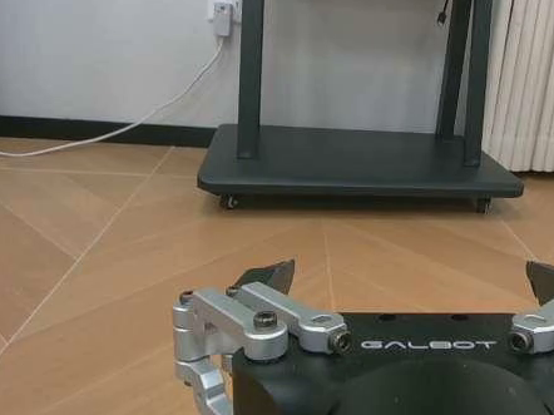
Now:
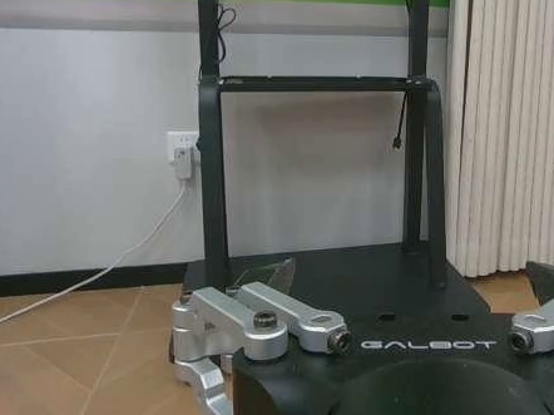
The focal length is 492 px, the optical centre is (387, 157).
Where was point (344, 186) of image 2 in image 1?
[381, 67]
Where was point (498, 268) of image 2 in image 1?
[531, 167]
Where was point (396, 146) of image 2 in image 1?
[441, 20]
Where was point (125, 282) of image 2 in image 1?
[152, 139]
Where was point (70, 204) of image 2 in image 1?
[107, 52]
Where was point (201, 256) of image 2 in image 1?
[233, 119]
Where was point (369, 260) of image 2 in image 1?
[400, 141]
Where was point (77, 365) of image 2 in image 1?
[106, 190]
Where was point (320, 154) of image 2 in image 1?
[360, 30]
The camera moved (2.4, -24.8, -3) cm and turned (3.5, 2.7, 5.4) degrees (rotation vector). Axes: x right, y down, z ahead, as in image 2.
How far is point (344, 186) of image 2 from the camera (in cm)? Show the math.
In image 1: (381, 67)
Lens distortion: small
Without the rotation = (381, 67) rotated by (-3.5, -2.7, -5.4) degrees = (351, 100)
Parallax in y = 100 - 186 = -86 px
Pixels from centre = 100 - 157 = -57 px
Depth = (focal length × move down - pixels from centre × move ahead) / parallax = (492 × (-24.8) - (-57) × (-3)) / (-86) = (-12201.6 - 171) / (-86) = -12372.6 / (-86) = 143.9 cm
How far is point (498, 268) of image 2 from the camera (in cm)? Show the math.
In image 1: (531, 167)
Lens distortion: small
Without the rotation = (531, 167) rotated by (-3.5, -2.7, -5.4) degrees = (508, 184)
Parallax in y = 184 - 268 = -84 px
Pixels from centre = 184 - 157 = 27 px
Depth = (focal length × move down - pixels from centre × move ahead) / parallax = (492 × (-24.8) - 27 × (-3)) / (-84) = (-12201.6 - (-81)) / (-84) = -12120.6 / (-84) = 144.3 cm
